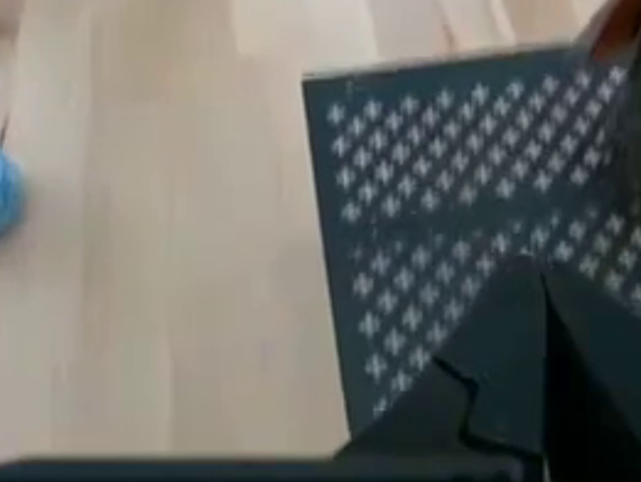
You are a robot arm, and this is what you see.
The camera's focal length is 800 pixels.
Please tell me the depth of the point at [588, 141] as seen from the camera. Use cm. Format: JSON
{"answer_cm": 32.7}
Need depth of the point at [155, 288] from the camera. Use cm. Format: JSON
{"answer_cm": 47.0}
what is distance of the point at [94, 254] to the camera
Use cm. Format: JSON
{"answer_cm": 48.4}
